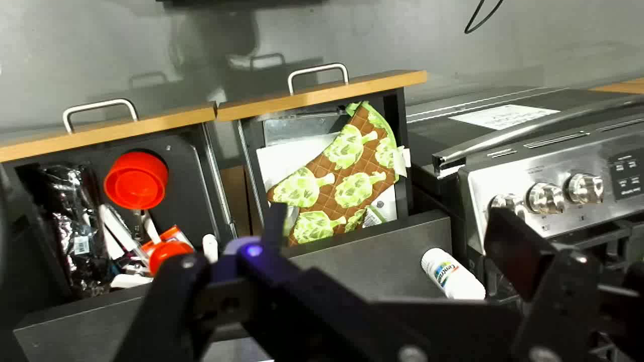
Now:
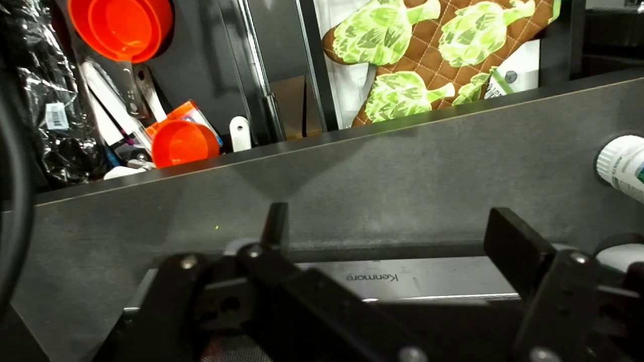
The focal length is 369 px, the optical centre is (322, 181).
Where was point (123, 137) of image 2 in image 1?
[124, 252]
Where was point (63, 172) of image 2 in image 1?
[82, 283]
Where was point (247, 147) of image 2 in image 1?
[215, 255]
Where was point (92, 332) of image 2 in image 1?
out of view
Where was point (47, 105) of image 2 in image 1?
[75, 238]
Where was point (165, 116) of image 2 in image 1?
[159, 240]
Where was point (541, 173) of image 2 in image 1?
[393, 270]
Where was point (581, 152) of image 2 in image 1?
[412, 258]
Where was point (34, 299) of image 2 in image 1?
out of view
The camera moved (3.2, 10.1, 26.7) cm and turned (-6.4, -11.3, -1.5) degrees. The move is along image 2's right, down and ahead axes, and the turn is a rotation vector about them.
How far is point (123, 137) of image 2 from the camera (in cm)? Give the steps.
Match in image 1: (124, 252)
Lens distortion: small
With the camera's turn undone = (124, 252) rotated by (6.4, 11.3, 1.5) degrees = (211, 202)
Parallax in x = 211 − 123 = 88 px
Pixels from centre = 211 − 322 = -111 px
Depth = (focal length × move right − pixels from centre × move ahead) / parallax = (369 × 3.2 − (-111) × 26.7) / 88 = (1180.8 − (-2963.7)) / 88 = 4144.5 / 88 = 47.1 cm
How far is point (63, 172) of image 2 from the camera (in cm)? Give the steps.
Match in image 1: (82, 283)
Lens distortion: small
With the camera's turn undone = (82, 283) rotated by (6.4, 11.3, 1.5) degrees = (177, 227)
Parallax in x = 177 − 63 = 114 px
Pixels from centre = 177 − 322 = -145 px
Depth = (focal length × move right − pixels from centre × move ahead) / parallax = (369 × 3.2 − (-145) × 26.7) / 114 = (1180.8 − (-3871.5)) / 114 = 5052.3 / 114 = 44.3 cm
